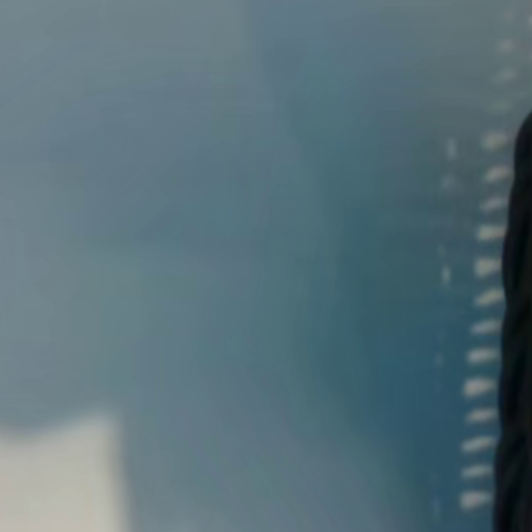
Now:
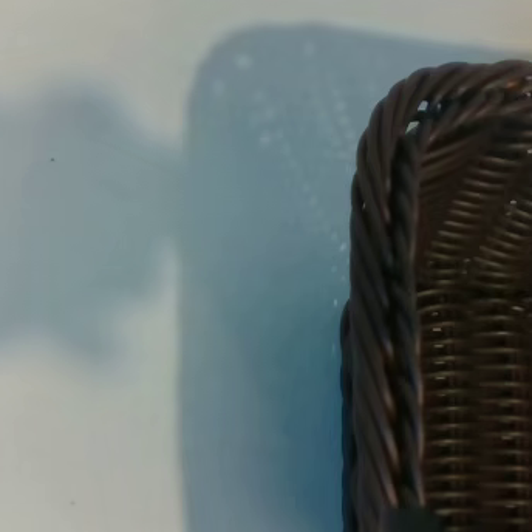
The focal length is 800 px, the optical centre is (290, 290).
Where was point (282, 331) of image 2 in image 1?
[402, 182]
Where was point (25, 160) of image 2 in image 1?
out of view
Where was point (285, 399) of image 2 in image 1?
[396, 313]
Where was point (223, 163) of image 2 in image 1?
out of view
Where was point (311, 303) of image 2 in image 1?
[459, 129]
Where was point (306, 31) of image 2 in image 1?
out of view
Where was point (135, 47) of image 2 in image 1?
out of view
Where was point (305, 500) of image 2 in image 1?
[413, 490]
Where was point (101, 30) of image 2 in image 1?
out of view
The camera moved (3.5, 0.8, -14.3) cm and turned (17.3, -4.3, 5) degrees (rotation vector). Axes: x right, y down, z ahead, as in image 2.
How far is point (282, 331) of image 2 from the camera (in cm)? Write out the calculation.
In image 1: (402, 182)
Lens distortion: small
Corrected for the turn = (402, 182) rotated by (-17.3, 4.3, -5) degrees = (465, 413)
Parallax in x = 465 − 282 = 183 px
Pixels from centre = 465 − 290 = 175 px
Depth = (focal length × move right − pixels from centre × move ahead) / parallax = (800 × 3.5 − 175 × (-14.3)) / 183 = (2800 − (-2502.5)) / 183 = 5302.5 / 183 = 29.0 cm
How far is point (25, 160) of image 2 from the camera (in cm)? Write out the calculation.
In image 1: out of view, so can't triangulate
Depth ≈ 27.6 cm
